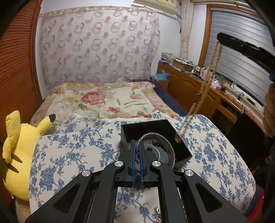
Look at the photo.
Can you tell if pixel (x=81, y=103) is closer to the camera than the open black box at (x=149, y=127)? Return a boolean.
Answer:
False
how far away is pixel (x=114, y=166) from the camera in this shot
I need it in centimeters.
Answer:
7.6 cm.
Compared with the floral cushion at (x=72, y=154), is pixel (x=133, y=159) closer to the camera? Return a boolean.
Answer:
True
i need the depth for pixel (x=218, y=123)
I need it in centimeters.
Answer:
122.2 cm.
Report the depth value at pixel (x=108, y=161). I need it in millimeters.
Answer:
224 mm.
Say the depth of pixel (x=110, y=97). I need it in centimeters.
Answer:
102.0 cm.
